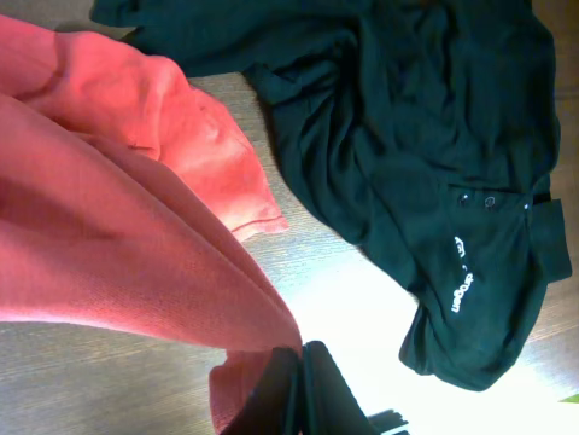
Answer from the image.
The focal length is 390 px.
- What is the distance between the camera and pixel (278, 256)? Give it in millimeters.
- around 389 mm
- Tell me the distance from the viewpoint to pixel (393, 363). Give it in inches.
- around 17.0 in
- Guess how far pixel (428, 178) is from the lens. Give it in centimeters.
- around 40.3 cm
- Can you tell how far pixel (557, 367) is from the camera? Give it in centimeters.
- around 49.8 cm
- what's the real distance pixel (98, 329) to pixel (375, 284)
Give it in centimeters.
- around 27.3 cm
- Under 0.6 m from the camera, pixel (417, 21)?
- yes
